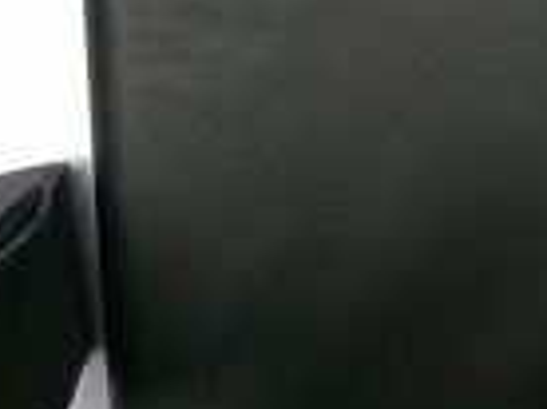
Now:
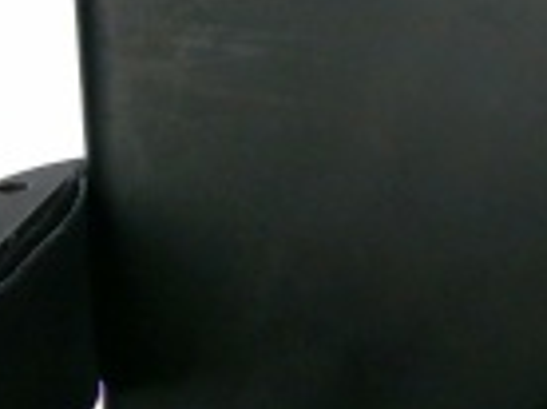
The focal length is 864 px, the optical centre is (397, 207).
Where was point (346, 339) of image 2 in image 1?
moved
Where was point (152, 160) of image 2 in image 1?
moved
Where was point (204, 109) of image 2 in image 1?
moved
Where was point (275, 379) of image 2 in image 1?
moved
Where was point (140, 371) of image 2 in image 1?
on the gripper
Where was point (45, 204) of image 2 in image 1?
on the gripper
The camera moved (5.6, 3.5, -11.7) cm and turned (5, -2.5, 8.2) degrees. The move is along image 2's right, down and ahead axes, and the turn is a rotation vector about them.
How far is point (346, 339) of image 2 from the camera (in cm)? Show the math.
Same point in image 1: it moved, so can't triangulate
Estimated depth ≈ 8.1 cm
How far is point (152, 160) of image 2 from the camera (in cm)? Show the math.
Same point in image 1: it moved, so can't triangulate
Estimated depth ≈ 7.7 cm
